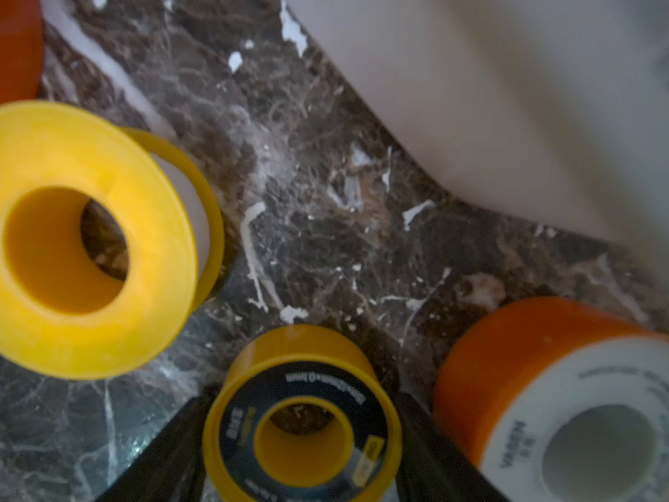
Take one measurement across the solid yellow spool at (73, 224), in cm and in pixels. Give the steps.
Actual span ≈ 5.7 cm
Edges: (24, 366), (109, 123)
Apparent span = √((109 - 24)² + (366 - 123)²) = 257 px
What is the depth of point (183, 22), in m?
0.075
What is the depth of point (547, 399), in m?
0.072
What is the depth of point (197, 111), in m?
0.080
